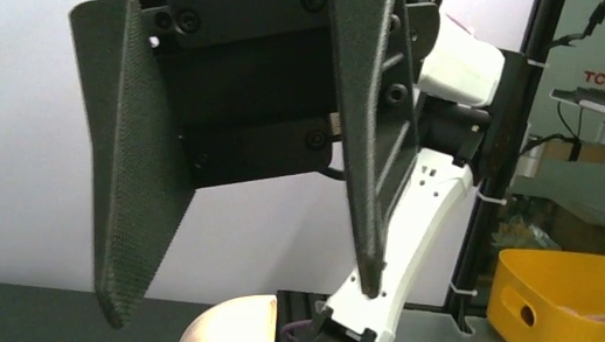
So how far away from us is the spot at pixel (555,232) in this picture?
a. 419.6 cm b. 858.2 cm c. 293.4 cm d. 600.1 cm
c.
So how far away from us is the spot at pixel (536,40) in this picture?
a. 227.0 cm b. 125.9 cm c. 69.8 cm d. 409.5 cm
c.
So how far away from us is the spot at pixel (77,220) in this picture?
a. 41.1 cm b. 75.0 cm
b.
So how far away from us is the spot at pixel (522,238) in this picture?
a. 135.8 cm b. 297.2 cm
b.
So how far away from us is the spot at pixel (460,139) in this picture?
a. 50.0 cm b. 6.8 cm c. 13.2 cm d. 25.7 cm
a.
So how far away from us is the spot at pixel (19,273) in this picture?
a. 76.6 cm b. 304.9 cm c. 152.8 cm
a.
